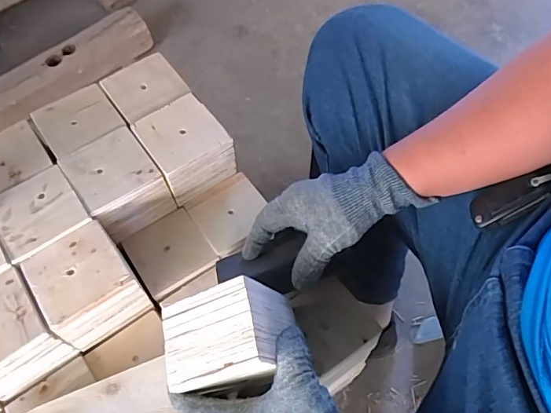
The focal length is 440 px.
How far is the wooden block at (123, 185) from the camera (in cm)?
53.6
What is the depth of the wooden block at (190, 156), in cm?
55.8
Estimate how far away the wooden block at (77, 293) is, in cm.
48.0
